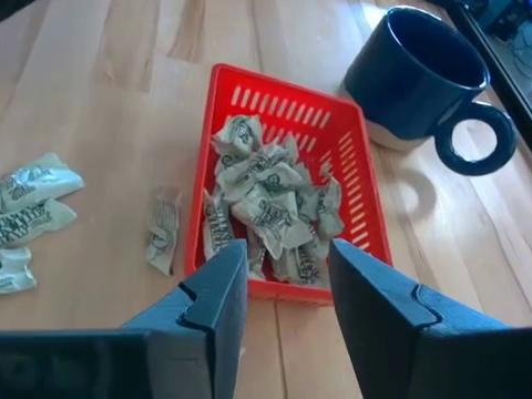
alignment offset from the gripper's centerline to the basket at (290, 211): 1 cm right and 3 cm down
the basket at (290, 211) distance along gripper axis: 12 cm
